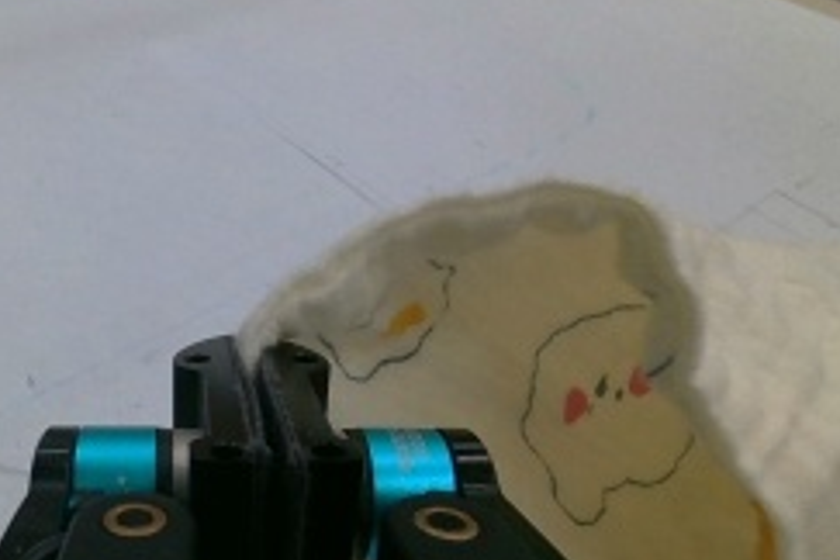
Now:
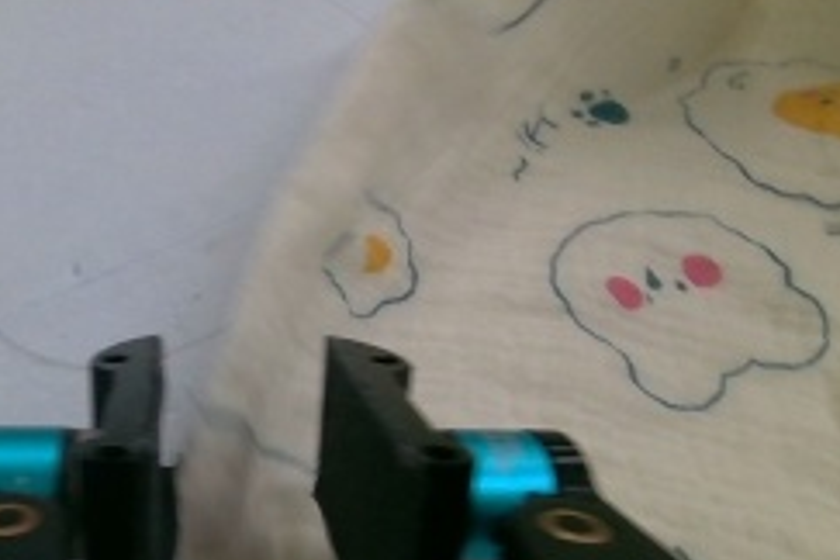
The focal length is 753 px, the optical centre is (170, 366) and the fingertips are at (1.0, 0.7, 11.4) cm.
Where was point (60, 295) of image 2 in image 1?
[16, 406]
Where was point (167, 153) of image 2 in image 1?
[113, 270]
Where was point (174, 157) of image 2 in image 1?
[119, 274]
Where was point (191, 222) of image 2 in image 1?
[133, 336]
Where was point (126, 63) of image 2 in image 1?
[76, 185]
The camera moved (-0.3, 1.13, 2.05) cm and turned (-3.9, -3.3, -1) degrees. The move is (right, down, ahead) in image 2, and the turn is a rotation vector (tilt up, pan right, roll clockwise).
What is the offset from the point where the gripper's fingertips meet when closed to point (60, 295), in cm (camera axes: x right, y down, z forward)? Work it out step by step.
Same point in image 1: (16, 406)
Lens distortion: small
Corrected for the turn = (16, 406) rotated by (3.9, 3.3, 1) degrees = (61, 352)
Shift in y = 352 − 295 = 57 px
Pixels from centre = 352 − 366 = -14 px
Depth = (focal length × move down − pixels from centre × move ahead) ÷ shift = (753 × 1.13 − (-14) × 2.05) ÷ 57 = (850.89 − (-28.7)) ÷ 57 = 879.59 ÷ 57 = 15.4 cm
Right of the camera = (x − centre x) × depth ÷ focal length = (60 − 170) × 15.4 ÷ 753 = -2.2 cm
Down from the camera = (y − centre y) × depth ÷ focal length = (295 − 366) × 15.4 ÷ 753 = -1.5 cm
From the fingertips = (right, down, depth) − fingertips = (-2.2, -1.5, 15.4) − (1.0, 0.7, 11.4) = (-3.2, -2.2, 4.0) cm
If I closed now, would that point be between the fingertips? no
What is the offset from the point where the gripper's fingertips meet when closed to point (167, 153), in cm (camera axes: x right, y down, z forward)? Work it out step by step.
Same point in image 1: (113, 270)
Lens distortion: small
Corrected for the turn = (113, 270) rotated by (3.9, 3.3, 1) degrees = (158, 217)
Shift in y = 217 − 153 = 64 px
Pixels from centre = 217 − 366 = -149 px
Depth = (focal length × move down − pixels from centre × move ahead) ÷ shift = (753 × 1.13 − (-149) × 2.05) ÷ 64 = (850.89 − (-305.45)) ÷ 64 = 1156.34 ÷ 64 = 18.1 cm
Right of the camera = (x − centre x) × depth ÷ focal length = (167 − 170) × 18.1 ÷ 753 = -0.1 cm
Down from the camera = (y − centre y) × depth ÷ focal length = (153 − 366) × 18.1 ÷ 753 = -5.1 cm
From the fingertips = (right, down, depth) − fingertips = (-0.1, -5.1, 18.1) − (1.0, 0.7, 11.4) = (-1.1, -5.8, 6.7) cm
If I closed now, would that point be between the fingertips? no
